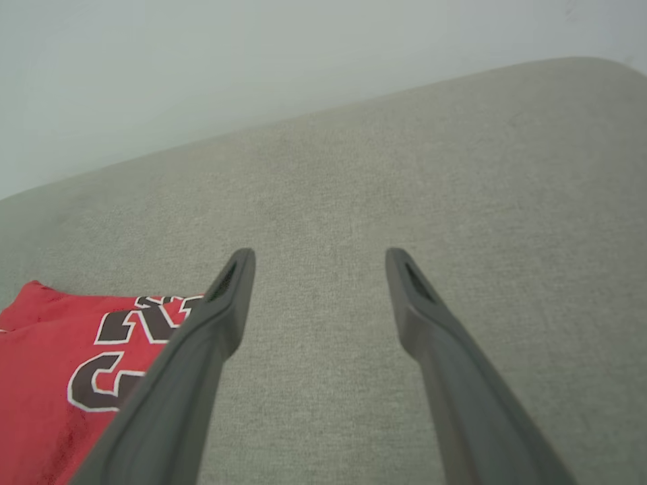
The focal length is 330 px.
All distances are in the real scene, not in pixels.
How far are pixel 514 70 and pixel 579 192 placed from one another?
0.228 metres

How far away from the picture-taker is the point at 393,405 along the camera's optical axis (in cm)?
18.7

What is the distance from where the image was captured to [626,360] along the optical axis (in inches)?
6.81

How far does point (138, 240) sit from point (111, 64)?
0.425 meters

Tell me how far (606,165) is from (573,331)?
0.150 m

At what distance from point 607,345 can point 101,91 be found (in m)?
0.789

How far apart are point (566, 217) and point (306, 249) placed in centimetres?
19.0

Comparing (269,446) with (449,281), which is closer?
(269,446)

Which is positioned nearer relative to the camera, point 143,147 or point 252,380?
point 252,380

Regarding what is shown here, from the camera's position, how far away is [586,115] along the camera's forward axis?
29.7 cm

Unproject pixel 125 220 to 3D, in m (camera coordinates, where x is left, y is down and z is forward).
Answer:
(0.226, -0.025, 0.367)

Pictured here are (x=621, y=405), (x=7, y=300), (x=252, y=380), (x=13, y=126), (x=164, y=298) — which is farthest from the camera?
(x=13, y=126)

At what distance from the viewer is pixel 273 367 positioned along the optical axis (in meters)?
0.215

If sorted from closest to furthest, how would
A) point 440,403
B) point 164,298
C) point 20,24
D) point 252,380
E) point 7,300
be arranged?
point 440,403
point 252,380
point 164,298
point 7,300
point 20,24

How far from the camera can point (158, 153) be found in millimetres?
485

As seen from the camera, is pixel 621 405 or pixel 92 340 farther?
pixel 92 340

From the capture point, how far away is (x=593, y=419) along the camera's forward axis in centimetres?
16.2

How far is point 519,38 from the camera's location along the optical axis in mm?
510

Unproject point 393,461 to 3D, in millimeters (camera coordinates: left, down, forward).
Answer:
(-37, 116, 173)

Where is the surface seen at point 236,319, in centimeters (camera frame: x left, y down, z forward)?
(2.2, 2.0, 8.3)

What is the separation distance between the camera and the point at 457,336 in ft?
0.243

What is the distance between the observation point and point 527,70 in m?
0.379

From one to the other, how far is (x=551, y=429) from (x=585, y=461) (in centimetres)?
1.8
